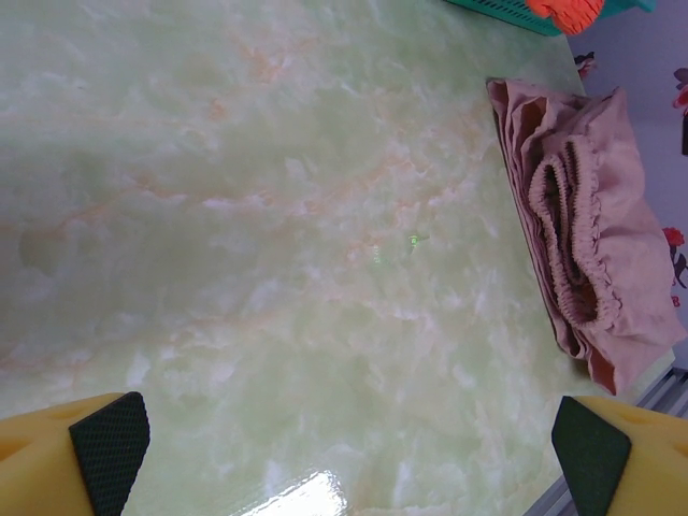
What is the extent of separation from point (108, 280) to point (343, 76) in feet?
0.705

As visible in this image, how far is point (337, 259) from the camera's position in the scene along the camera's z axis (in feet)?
0.874

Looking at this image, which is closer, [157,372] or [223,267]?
[157,372]

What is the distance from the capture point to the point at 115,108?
8.22 inches

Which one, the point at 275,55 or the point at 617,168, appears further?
the point at 617,168

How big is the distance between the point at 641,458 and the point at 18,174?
228mm

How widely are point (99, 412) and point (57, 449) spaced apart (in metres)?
0.012

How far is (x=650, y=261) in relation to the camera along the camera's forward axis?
0.434 metres

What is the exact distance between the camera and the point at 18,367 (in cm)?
16.4

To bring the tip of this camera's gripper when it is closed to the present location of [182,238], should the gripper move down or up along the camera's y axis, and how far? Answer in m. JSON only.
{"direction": "up", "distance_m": 0.040}

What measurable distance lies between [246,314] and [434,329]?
0.468ft

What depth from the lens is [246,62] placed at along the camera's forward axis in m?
0.262

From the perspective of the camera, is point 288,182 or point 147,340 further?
point 288,182

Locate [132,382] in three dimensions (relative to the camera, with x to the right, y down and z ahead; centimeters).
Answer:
(-9.3, 5.5, 18.5)

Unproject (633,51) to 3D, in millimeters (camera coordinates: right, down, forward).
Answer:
(413, -295, 597)

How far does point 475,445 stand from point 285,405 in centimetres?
15.5

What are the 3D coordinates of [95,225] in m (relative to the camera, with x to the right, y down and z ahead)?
(-0.113, -0.015, 0.191)

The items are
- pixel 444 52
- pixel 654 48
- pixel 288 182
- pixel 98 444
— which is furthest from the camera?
pixel 654 48

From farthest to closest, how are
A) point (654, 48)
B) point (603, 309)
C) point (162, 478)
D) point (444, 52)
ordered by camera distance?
1. point (654, 48)
2. point (444, 52)
3. point (603, 309)
4. point (162, 478)

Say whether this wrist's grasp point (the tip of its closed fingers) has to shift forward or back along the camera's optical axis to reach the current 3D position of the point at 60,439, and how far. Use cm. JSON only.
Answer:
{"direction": "back", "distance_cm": 2.6}

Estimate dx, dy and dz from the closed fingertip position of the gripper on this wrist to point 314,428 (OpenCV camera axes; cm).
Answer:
(-1.7, 6.4, 13.5)

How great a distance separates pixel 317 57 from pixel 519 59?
0.308m

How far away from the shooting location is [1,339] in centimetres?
16.3

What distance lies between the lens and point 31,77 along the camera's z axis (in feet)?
0.624

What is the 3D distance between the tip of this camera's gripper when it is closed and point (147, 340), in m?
0.134

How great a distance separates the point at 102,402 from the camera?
8.4 centimetres

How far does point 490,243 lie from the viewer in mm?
368
